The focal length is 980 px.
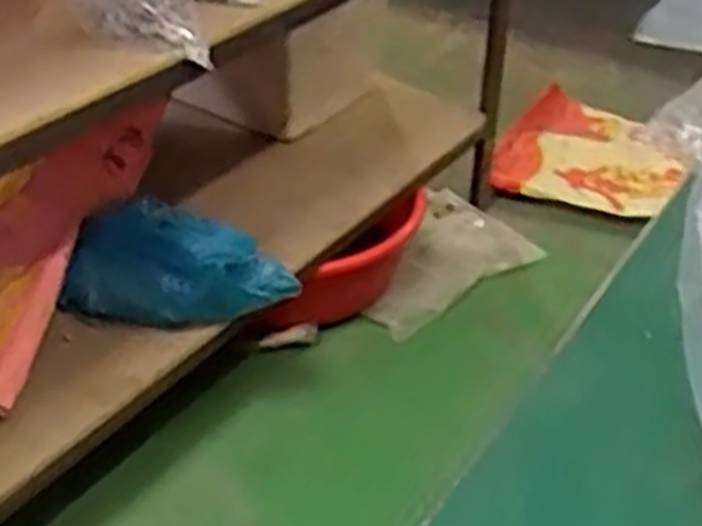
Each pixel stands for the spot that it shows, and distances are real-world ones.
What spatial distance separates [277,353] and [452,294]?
0.316 m

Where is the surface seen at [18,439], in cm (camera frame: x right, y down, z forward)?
(-36.8, 19.5, 108.1)

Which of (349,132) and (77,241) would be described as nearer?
(77,241)

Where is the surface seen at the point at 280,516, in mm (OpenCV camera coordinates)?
(-96, 344, 1328)

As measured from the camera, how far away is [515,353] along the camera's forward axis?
1470mm

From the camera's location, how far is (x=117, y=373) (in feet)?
3.847

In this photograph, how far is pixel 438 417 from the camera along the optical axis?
4.585ft

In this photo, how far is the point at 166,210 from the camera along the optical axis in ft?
3.964

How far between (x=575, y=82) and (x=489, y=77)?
1.018 ft

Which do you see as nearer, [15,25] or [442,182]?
[15,25]

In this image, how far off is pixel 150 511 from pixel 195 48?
639mm

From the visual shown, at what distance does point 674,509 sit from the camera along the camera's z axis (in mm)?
392

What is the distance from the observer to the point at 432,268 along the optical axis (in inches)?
64.45

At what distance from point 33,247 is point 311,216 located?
44.9cm

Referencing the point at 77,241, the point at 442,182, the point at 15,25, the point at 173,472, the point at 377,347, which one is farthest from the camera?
the point at 442,182

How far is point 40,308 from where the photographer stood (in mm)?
1198

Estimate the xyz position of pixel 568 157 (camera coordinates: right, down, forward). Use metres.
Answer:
(0.431, -0.210, 1.941)

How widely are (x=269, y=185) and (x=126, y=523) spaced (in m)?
0.549

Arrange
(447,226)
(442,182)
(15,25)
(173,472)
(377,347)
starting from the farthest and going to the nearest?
(442,182) → (447,226) → (377,347) → (173,472) → (15,25)

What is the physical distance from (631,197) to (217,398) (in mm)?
848

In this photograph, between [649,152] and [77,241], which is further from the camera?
[649,152]

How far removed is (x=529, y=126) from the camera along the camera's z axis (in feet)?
6.714

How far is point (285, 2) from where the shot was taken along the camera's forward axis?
1.122m
